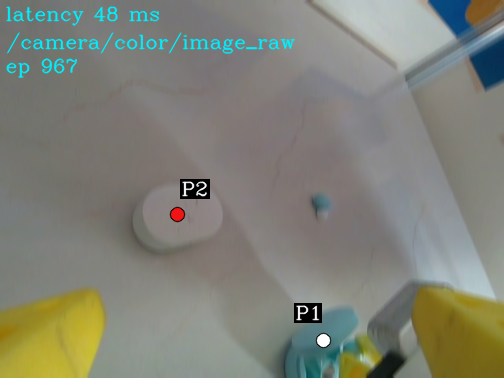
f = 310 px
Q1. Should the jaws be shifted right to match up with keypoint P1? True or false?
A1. True.

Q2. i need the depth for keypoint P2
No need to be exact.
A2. 19 cm.

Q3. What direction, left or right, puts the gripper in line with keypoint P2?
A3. Left.

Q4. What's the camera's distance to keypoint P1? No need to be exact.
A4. 21 cm.

